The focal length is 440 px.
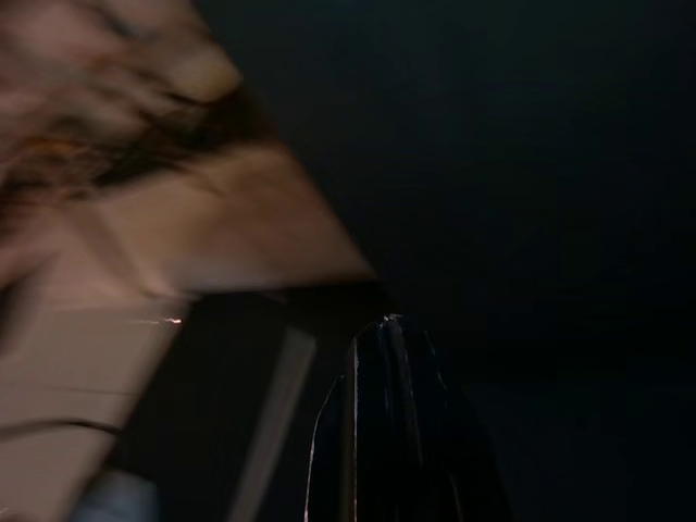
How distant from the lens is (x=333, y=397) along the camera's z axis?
9.2 cm

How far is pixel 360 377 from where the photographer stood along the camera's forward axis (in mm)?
84

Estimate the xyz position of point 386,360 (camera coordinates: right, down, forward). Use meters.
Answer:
(0.008, 0.021, 0.088)

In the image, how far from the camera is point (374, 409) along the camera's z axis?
3.01 inches

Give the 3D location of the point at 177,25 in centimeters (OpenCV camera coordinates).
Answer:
(-32.2, -43.3, 82.8)

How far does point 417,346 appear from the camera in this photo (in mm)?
93

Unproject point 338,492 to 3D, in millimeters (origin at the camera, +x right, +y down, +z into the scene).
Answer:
(-1, 35, 64)

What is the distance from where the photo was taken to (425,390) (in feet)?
0.27

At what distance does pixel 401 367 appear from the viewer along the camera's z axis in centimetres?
8.7

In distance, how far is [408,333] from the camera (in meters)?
0.10

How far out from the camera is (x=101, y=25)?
34.48 inches

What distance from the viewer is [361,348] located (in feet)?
0.31
